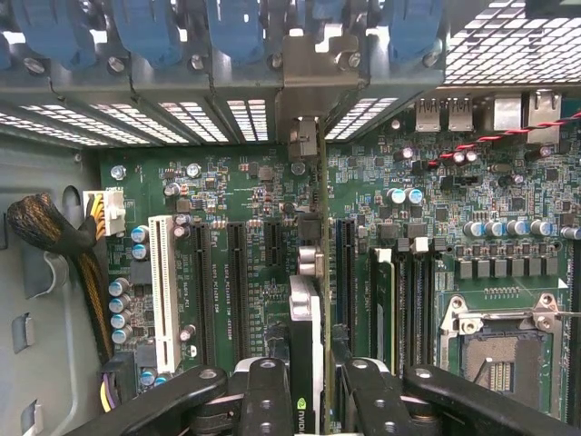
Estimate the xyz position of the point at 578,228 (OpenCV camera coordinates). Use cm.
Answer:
(17.2, 0.4, 21.0)

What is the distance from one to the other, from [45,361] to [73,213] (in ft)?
0.233

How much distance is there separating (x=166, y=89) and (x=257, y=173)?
11.0cm

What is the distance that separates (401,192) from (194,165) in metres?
0.117

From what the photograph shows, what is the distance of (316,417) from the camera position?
137 millimetres

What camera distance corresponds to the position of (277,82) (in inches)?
3.69

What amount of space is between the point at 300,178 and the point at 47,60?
134mm

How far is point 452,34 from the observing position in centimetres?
10.1

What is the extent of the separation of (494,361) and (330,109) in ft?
0.625

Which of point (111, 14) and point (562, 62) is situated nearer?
point (111, 14)

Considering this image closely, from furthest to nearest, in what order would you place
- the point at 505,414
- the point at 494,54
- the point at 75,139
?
the point at 75,139 > the point at 494,54 > the point at 505,414

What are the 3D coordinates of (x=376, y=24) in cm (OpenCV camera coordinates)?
(2.2, -5.1, 9.0)

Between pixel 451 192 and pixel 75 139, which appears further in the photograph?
pixel 451 192

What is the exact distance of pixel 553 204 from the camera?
211 millimetres

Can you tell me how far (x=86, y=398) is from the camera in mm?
189

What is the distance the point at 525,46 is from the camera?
0.124 meters

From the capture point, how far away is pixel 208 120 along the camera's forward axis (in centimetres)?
13.2

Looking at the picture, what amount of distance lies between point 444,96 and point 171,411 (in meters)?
0.181

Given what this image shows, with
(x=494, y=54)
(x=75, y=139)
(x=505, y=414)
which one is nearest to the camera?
(x=505, y=414)

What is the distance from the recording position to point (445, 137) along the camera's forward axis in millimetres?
203

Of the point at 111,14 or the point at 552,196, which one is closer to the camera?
the point at 111,14

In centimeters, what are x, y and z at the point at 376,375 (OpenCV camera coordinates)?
(2.5, 4.3, 10.1)

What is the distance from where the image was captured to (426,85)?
0.319ft
